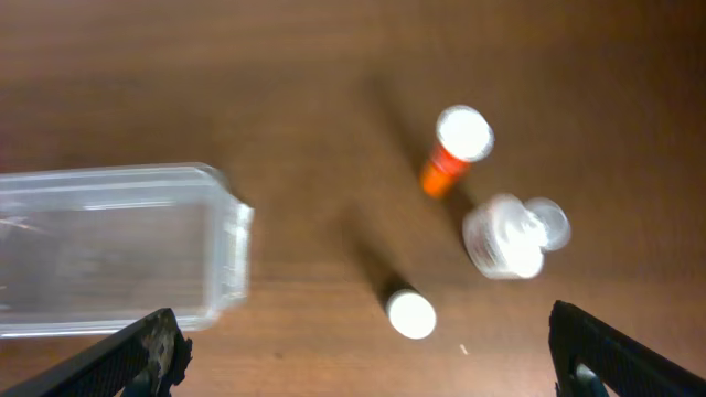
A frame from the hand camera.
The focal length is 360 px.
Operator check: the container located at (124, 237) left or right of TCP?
Left.
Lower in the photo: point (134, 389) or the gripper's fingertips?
Point (134, 389).
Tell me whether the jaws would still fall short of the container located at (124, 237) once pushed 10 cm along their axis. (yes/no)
Yes.
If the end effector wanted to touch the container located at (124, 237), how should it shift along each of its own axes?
Left 24.6 cm; down 12.8 cm; forward 25.7 cm.
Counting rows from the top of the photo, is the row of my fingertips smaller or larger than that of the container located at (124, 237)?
Larger.
